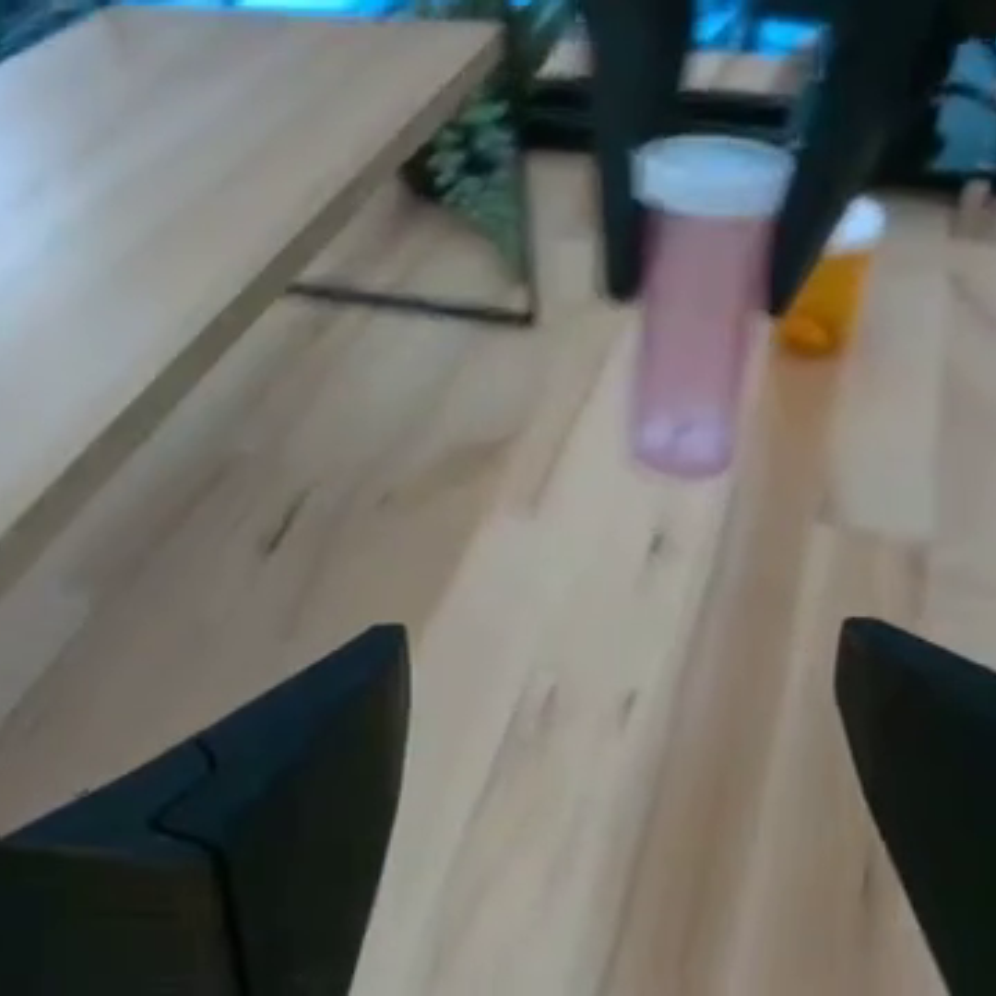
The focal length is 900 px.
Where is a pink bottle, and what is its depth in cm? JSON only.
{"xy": [712, 181], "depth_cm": 14.9}
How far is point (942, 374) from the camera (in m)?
0.43
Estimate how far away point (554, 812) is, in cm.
28.7
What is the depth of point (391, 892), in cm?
27.2
